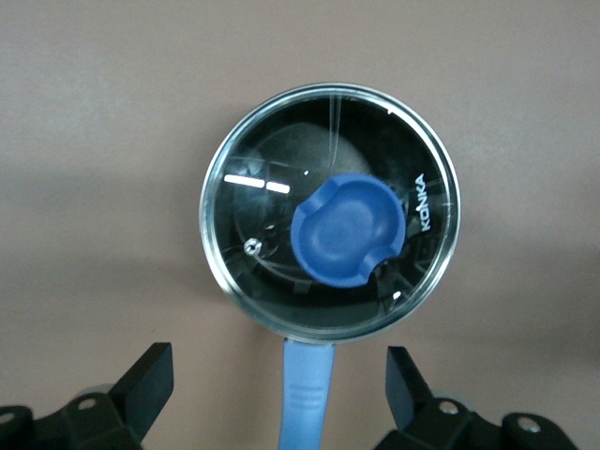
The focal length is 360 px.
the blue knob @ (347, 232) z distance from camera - 192 millimetres
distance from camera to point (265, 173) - 264 millimetres
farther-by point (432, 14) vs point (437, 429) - 207 millimetres
